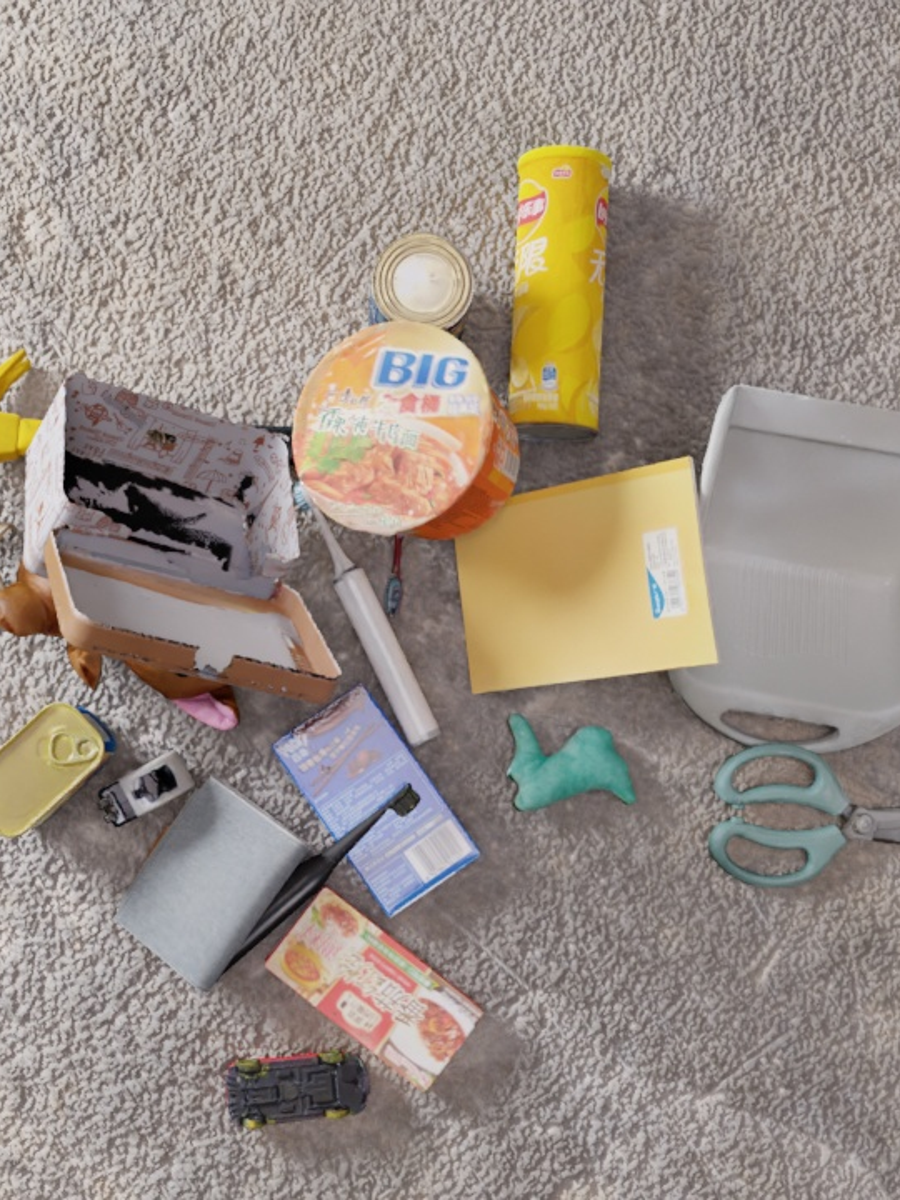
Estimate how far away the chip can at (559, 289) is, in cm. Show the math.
Edge pixels: (564, 144), (551, 435)
Actual size across the view ≈ 22.0 cm
Size in the image = sqrt((564 - 551)^2 + (435 - 144)^2) = 291 px
Focal length ≈ 1530 px
Depth = focal length * actual size / size in the image = 1530 * 22.0 / 291 = 115.7 cm
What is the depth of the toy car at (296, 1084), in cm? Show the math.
Edge pixels: (225, 1095), (368, 1082)
Actual size across the view ≈ 10.6 cm
Size in the image = sqrt((368 - 225)^2 + (1095 - 1082)^2) = 144 px
Depth = focal length * actual size / size in the image = 1530 * 10.6 / 144 = 112.6 cm
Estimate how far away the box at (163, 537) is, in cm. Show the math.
Edge pixels: (69, 376), (323, 701)
Actual size across the view ≈ 27.3 cm
Size in the image = sqrt((323 - 69)^2 + (701 - 376)^2) = 412 px
Depth = focal length * actual size / size in the image = 1530 * 27.3 / 412 = 101.4 cm
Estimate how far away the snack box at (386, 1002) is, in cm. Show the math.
Edge pixels: (292, 927), (453, 1057)
Actual size across the view ≈ 15.5 cm
Size in the image = sqrt((453 - 292)^2 + (1057 - 927)^2) = 207 px
Depth = focal length * actual size / size in the image = 1530 * 15.5 / 207 = 114.6 cm
